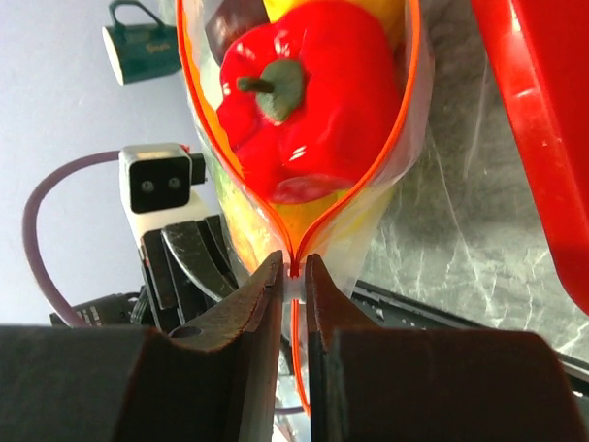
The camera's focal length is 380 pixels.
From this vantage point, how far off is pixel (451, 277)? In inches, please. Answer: 10.5 in
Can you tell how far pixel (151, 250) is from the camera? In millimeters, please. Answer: 248 mm
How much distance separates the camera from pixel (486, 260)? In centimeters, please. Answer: 23.4 cm
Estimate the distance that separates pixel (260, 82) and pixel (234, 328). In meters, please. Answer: 0.104 m
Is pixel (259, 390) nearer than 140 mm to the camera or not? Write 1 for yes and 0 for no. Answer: 1
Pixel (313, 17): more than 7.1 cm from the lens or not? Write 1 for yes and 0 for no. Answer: 1
